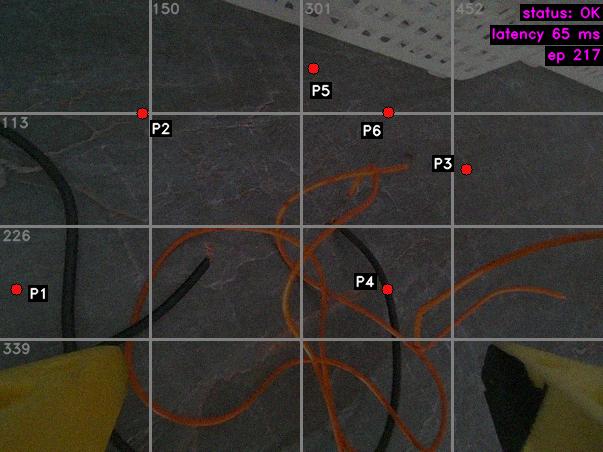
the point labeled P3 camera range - 0.219 m.
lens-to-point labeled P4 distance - 0.163 m.
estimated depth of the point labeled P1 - 0.107 m.
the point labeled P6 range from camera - 0.202 m.
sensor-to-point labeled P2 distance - 0.139 m.
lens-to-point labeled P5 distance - 0.186 m.
